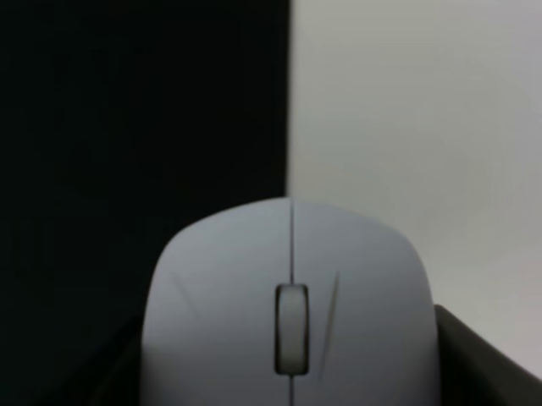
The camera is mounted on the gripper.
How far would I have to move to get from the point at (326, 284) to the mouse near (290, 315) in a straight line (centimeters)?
Approximately 0.9 centimeters.
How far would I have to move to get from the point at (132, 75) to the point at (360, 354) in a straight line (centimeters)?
Approximately 15.7 centimeters.
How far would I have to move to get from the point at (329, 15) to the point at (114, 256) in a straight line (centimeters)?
Approximately 13.5 centimeters.
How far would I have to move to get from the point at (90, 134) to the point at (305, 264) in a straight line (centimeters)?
Approximately 14.3 centimeters.
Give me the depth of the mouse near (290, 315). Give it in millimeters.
Maybe 100 millimeters.
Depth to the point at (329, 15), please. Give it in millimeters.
Roughly 217 millimeters from the viewpoint.
